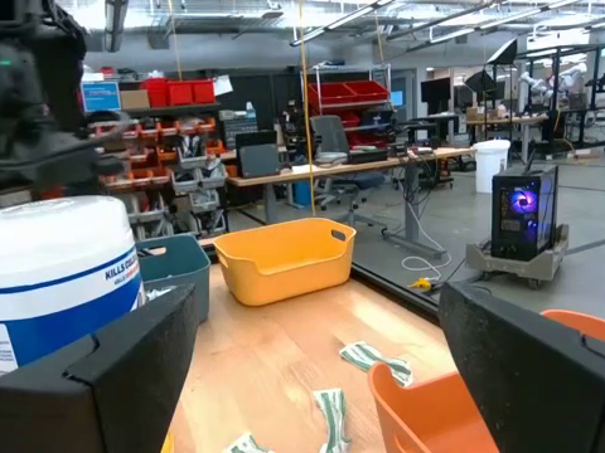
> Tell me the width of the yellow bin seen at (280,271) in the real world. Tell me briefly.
Close to 19.3 centimetres.
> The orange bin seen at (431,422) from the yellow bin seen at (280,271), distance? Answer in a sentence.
It comes to 29.7 centimetres.
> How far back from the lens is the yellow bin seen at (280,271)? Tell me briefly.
Close to 57.0 centimetres.
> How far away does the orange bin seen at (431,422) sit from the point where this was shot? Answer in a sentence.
The camera is 30.9 centimetres from the orange bin seen at (431,422).
